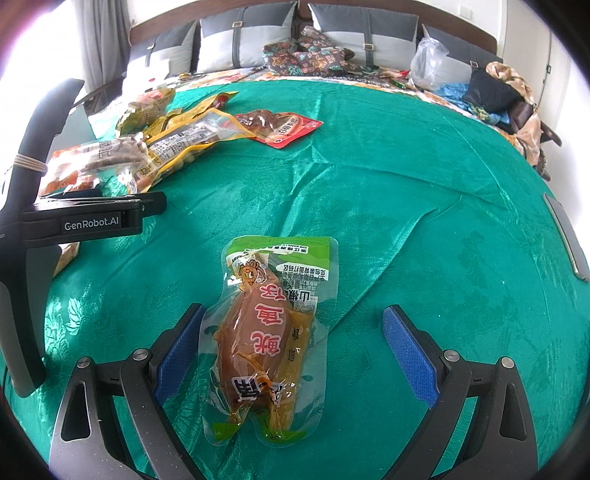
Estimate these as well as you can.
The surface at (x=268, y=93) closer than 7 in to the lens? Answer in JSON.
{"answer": false}
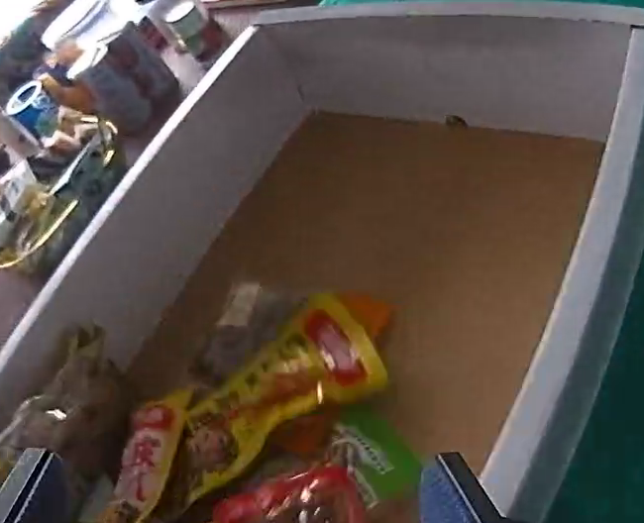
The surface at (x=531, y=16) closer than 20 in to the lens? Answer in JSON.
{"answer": true}
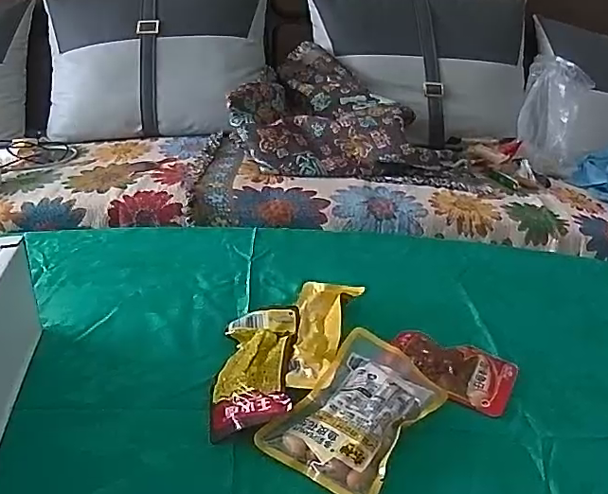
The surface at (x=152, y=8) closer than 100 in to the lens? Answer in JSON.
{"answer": true}
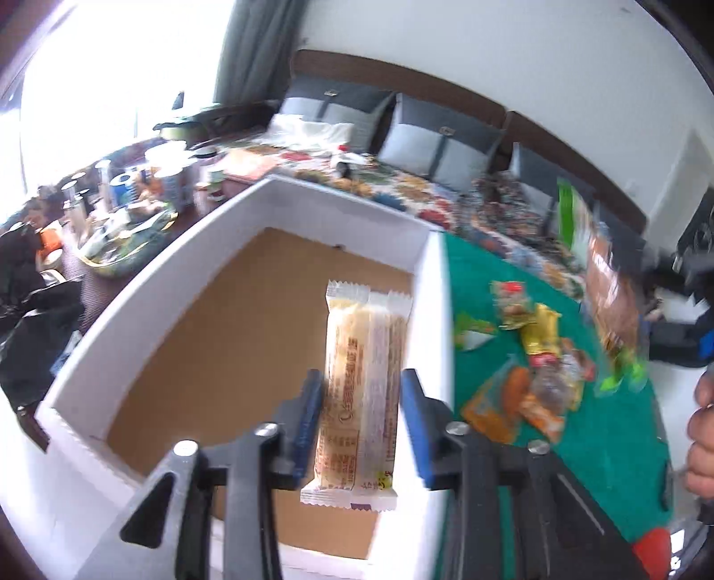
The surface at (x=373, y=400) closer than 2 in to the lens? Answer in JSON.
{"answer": false}
